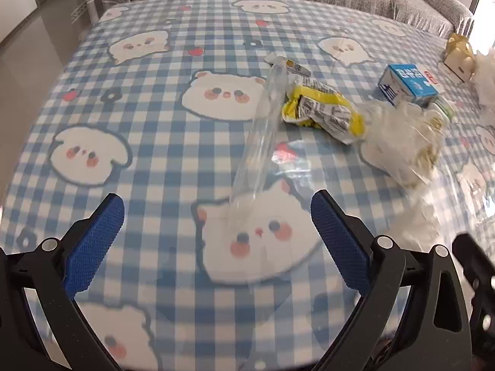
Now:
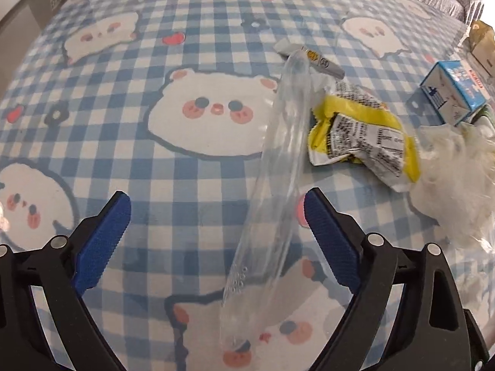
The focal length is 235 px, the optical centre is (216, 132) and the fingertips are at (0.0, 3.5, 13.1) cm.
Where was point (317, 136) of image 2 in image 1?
[288, 108]
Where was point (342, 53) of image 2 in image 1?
[315, 63]
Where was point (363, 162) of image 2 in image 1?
[321, 126]
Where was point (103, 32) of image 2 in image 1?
[141, 44]
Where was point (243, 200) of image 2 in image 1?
[243, 144]
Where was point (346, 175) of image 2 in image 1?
[310, 134]
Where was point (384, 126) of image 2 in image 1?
[336, 104]
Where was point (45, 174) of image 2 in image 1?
[104, 132]
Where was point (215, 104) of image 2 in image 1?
[225, 91]
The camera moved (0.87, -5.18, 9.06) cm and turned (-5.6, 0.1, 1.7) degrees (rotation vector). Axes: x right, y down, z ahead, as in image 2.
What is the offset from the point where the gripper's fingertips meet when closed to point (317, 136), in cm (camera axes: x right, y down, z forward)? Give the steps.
Same point in image 1: (288, 108)
Lens distortion: small
Corrected for the turn = (288, 108) rotated by (5.6, -0.1, -1.7) degrees = (288, 82)
Shift in y = 82 - 136 = -54 px
Pixels from centre = 82 - 132 = -50 px
Depth = (focal length · move down - pixels from centre · move ahead) / shift = (235 · (-5.18) - (-50) · 9.06) / (-54) = (-1217.3 - (-453)) / (-54) = -764.3 / (-54) = 14.2 cm
Right of the camera ≈ 6.5 cm
Down from the camera ≈ 0.3 cm
From the fingertips = (right, down, depth) - fingertips = (6.5, 0.3, 14.2) - (0.0, 3.5, 13.1) = (6.5, -3.2, 1.1) cm
Would closing now pinch that exact spot? no
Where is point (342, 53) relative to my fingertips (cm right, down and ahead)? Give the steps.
Same point in image 1: (315, 63)
Lens distortion: too large to triangulate
Estimated depth ≈ 20.7 cm
Right of the camera ≈ 12.9 cm
Down from the camera ≈ -8.0 cm
From the fingertips = (right, down, depth) - fingertips = (12.9, -8.0, 20.7) - (0.0, 3.5, 13.1) = (12.9, -11.5, 7.6) cm
Would closing now pinch that exact spot? no
